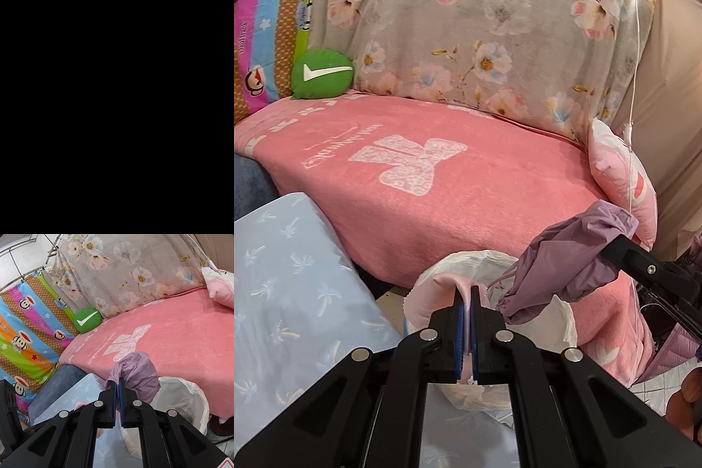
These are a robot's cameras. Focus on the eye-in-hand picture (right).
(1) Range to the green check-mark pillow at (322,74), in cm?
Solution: About 68.3 cm
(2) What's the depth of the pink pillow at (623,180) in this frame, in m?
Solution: About 0.484 m
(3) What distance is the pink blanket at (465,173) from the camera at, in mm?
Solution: About 475 mm
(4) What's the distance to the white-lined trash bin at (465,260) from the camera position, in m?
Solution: About 0.347 m
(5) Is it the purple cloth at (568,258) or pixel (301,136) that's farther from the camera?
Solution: Pixel (301,136)
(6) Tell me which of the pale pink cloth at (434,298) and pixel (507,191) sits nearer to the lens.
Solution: The pale pink cloth at (434,298)
